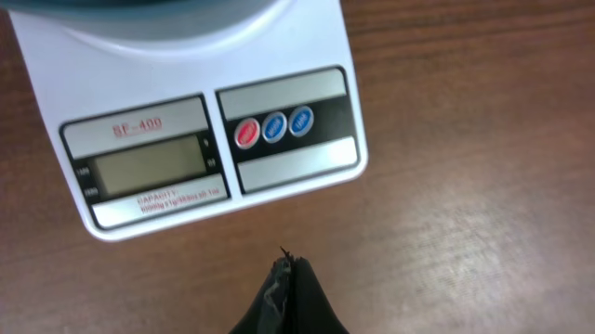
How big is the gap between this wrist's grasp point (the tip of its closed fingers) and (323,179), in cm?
8.0

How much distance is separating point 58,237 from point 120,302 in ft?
0.162

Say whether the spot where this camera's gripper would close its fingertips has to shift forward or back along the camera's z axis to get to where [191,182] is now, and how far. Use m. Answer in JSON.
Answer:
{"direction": "forward", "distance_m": 0.060}

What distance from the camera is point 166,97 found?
146 millimetres

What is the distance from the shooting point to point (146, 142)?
0.485ft

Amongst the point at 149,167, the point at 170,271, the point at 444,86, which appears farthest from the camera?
the point at 444,86

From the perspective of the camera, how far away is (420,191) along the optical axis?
7.63 inches

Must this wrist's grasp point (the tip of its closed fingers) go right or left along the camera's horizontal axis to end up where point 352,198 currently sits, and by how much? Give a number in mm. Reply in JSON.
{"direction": "right", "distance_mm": 35}

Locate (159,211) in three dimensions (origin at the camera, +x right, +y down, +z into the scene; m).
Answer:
(-0.071, 0.023, 0.155)

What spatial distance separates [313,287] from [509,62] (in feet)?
0.693

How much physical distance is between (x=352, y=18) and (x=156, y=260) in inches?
7.19

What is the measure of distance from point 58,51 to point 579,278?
13.80 inches

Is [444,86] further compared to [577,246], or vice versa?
[577,246]

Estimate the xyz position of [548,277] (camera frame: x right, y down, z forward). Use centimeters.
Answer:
(17.8, 7.9, 21.3)

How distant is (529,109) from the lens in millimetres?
203

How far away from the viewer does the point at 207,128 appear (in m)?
0.152

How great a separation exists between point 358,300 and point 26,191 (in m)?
0.198

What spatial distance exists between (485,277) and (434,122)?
0.113 metres

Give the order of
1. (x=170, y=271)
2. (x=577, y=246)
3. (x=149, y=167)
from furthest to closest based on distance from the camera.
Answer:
(x=577, y=246) > (x=170, y=271) > (x=149, y=167)

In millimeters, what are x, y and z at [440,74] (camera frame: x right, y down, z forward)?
(91, -59, 192)

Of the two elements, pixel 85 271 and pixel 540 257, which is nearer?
pixel 85 271

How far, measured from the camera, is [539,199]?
0.208m

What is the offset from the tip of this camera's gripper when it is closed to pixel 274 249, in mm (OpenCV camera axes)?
(-13, 15, 85)

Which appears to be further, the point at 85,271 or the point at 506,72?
the point at 506,72

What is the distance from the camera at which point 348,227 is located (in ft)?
0.614

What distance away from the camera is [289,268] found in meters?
0.084

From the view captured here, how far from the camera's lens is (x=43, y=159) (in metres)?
0.159
